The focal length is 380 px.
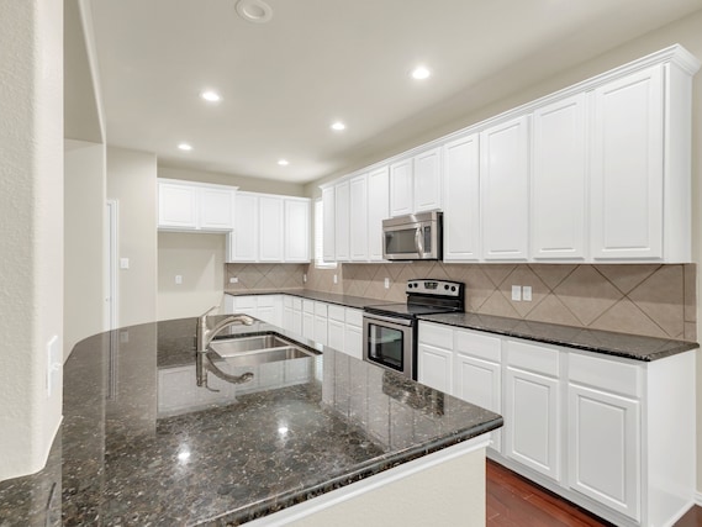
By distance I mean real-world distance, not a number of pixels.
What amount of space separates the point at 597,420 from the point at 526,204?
4.71 feet

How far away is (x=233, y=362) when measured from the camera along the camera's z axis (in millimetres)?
2137

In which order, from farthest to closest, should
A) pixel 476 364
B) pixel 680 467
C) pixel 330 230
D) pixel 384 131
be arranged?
pixel 330 230
pixel 384 131
pixel 476 364
pixel 680 467

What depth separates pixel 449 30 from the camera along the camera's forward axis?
226 centimetres

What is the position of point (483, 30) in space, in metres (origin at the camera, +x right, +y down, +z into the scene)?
(0.79, -1.40, 2.25)

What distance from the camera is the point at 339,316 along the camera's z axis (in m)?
4.40

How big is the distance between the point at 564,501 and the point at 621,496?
1.21 ft

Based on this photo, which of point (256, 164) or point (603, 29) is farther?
point (256, 164)

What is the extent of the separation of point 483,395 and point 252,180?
487 centimetres

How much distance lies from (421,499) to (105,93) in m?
3.73

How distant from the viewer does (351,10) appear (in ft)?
6.96

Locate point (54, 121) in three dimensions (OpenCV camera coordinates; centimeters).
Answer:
(-65, -31, 86)

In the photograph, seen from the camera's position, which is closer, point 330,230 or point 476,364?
point 476,364

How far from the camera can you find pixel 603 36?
231 centimetres

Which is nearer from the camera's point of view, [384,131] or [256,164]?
[384,131]

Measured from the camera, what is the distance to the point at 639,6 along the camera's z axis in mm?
2037

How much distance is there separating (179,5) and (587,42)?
2.46 meters

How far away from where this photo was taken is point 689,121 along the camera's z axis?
207 centimetres

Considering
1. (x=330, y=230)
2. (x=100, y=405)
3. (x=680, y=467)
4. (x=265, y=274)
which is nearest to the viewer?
(x=100, y=405)

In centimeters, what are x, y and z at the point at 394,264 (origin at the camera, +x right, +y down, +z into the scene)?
(52, 1, 451)

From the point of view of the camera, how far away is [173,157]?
198 inches

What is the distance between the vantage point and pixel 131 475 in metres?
0.77

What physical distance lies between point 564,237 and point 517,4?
138 centimetres
